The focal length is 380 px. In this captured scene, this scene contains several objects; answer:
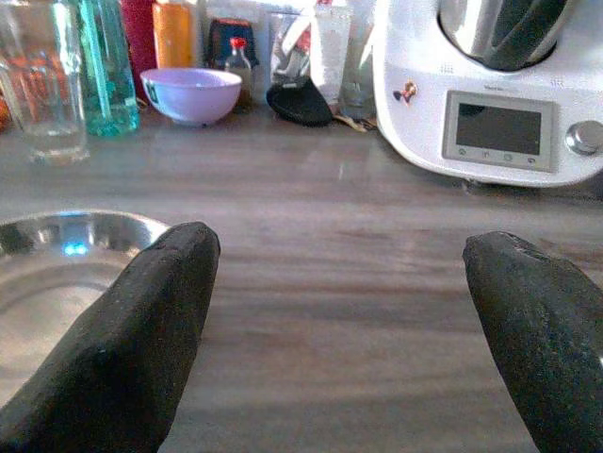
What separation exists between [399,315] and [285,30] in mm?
541

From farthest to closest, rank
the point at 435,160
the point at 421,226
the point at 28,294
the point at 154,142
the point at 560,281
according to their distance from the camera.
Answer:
1. the point at 154,142
2. the point at 435,160
3. the point at 421,226
4. the point at 28,294
5. the point at 560,281

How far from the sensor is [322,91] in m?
0.616

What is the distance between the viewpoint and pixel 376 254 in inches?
11.64

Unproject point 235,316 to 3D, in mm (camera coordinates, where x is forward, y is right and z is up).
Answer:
(225, -39, -58)

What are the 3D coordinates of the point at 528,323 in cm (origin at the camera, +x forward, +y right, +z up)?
(7.3, 4.4, -2.0)

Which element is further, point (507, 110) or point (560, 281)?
point (507, 110)

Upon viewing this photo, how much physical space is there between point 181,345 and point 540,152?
1.467ft

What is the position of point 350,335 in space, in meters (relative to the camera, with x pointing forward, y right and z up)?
(0.220, 0.029, -0.068)

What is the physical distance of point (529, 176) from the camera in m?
0.402

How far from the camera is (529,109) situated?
423 mm

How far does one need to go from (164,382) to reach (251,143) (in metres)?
0.453

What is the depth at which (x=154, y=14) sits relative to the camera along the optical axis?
1.851 ft

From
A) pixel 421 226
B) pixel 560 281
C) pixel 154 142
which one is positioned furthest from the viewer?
pixel 154 142

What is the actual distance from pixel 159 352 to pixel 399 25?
48.6cm

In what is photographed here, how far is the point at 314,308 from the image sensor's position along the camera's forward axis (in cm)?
23.7

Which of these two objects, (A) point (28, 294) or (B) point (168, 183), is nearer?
(A) point (28, 294)

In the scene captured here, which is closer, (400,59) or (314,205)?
(314,205)

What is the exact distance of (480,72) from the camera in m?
0.441

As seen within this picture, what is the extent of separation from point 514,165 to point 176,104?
16.49 inches

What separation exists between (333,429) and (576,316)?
13.5 cm

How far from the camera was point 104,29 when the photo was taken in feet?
1.392

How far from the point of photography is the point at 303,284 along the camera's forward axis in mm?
256
